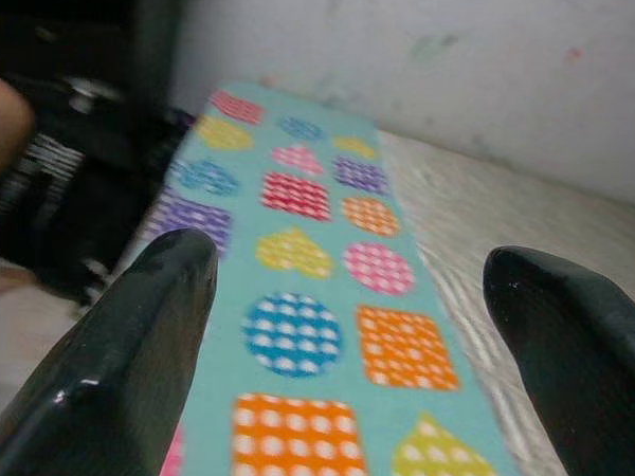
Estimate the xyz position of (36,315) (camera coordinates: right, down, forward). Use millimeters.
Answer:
(-592, 164, 924)

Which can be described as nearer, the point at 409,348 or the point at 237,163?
the point at 409,348

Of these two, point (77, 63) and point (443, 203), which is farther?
point (443, 203)

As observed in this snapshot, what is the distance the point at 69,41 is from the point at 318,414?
0.849 m

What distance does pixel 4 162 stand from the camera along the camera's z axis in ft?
2.428

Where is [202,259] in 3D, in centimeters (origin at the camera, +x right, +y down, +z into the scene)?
(-2.4, 0.4, 9.0)

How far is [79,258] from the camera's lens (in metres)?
0.956

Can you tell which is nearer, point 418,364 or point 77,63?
point 418,364

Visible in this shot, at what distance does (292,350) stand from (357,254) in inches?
10.12

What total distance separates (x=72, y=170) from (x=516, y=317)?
1.016 m

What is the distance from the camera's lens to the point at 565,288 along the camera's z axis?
0.073 meters

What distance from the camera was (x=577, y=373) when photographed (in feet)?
0.224

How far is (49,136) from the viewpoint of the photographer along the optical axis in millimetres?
916

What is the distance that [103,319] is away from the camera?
6.4cm

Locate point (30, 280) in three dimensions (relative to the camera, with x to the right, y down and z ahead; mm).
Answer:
(-639, 95, 974)

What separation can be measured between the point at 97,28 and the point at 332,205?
576 mm

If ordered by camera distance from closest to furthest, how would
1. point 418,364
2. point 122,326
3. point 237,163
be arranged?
point 122,326 → point 418,364 → point 237,163

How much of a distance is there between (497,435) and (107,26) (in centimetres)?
96.3

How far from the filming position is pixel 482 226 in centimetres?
99.4

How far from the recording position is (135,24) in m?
0.847

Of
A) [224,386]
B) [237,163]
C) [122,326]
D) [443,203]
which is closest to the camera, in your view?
[122,326]

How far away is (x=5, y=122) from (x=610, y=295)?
0.862 meters

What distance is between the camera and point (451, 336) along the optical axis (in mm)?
645
